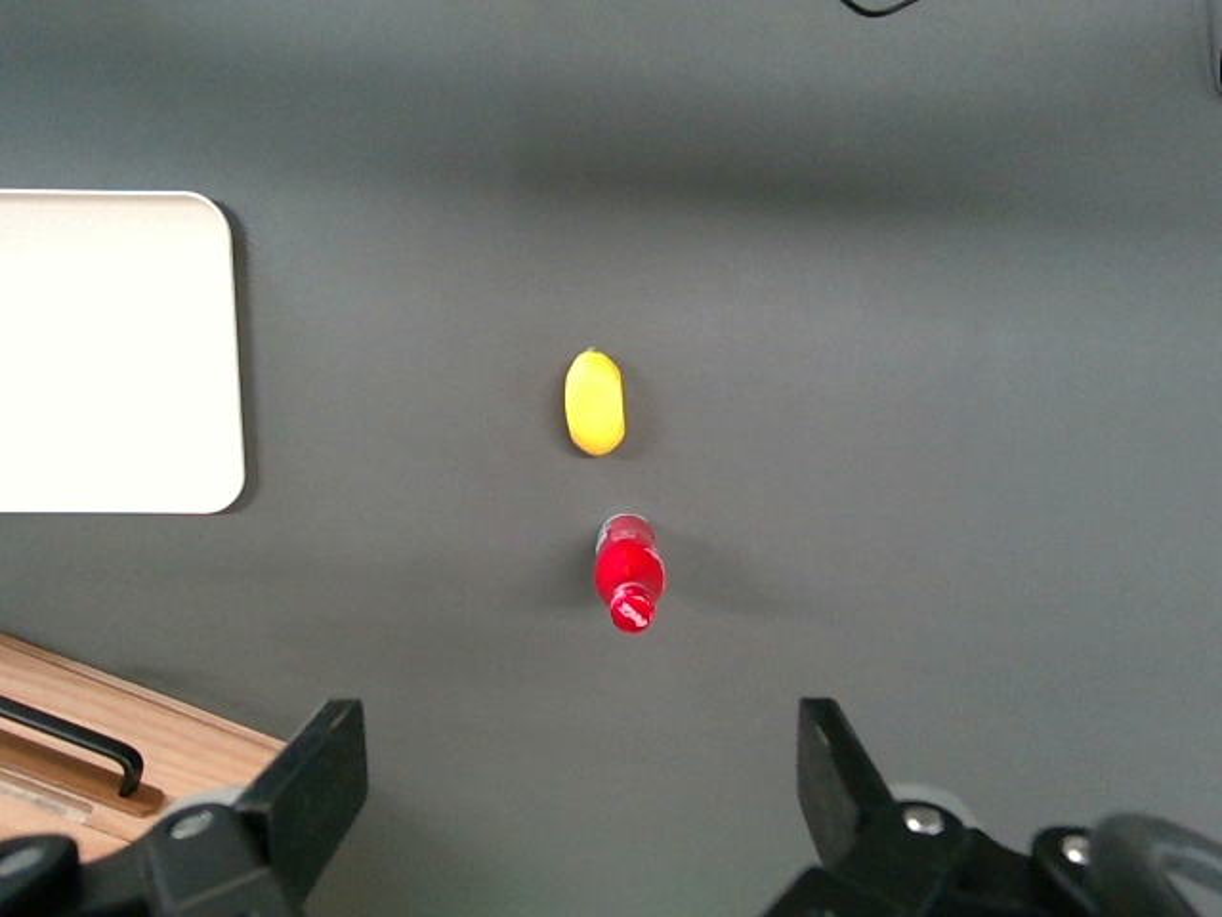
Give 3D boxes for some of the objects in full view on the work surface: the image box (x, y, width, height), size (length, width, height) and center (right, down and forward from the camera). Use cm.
1. red bottle: [594, 514, 70, 120], [4.4, 4.4, 18.1], [1.2, 7.6, 55.2] cm
2. yellow lemon: [565, 350, 61, 107], [8.4, 4.6, 5.0], [-1.3, -4.5, 60.5] cm

